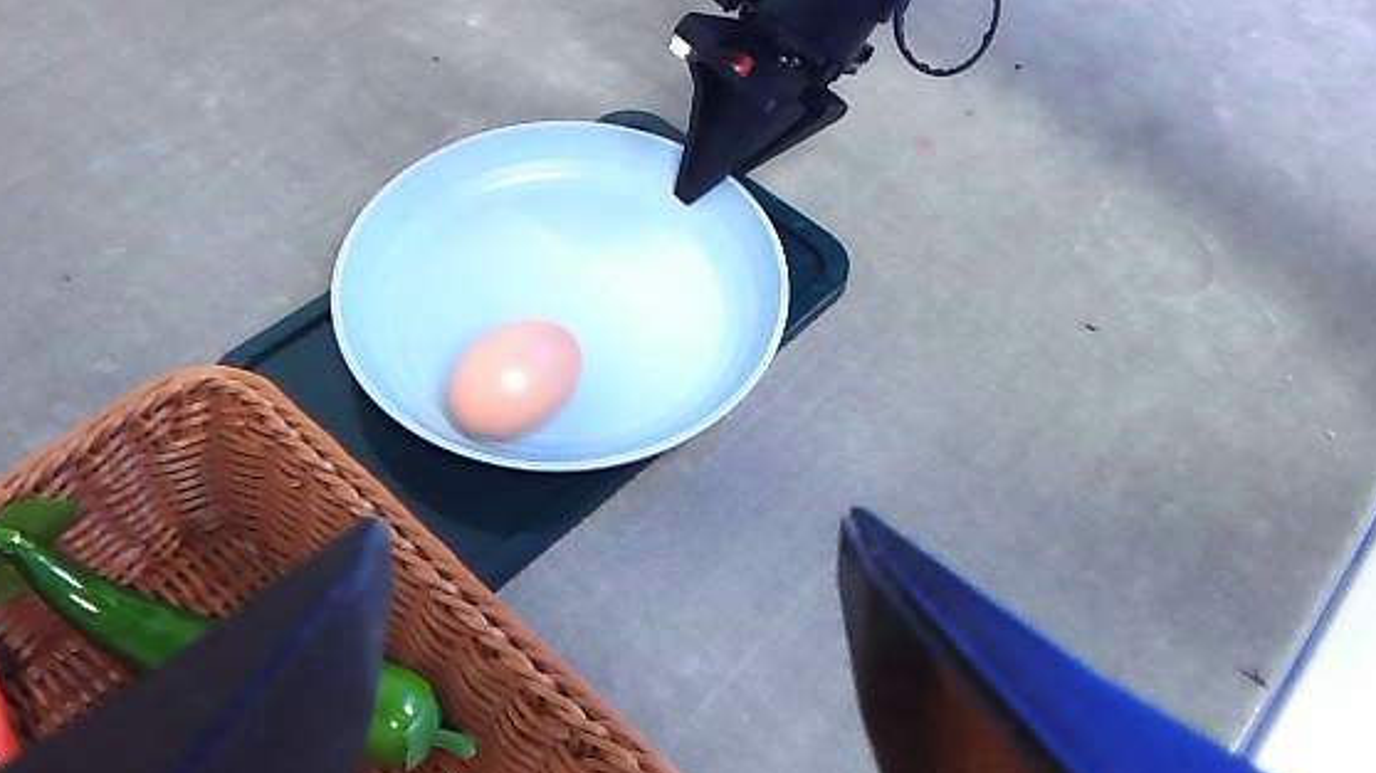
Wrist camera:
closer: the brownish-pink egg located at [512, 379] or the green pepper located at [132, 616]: The green pepper
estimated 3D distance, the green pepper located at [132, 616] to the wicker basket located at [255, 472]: 65 mm
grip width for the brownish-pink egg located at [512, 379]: 60 mm
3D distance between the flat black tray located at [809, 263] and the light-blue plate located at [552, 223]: 128 mm
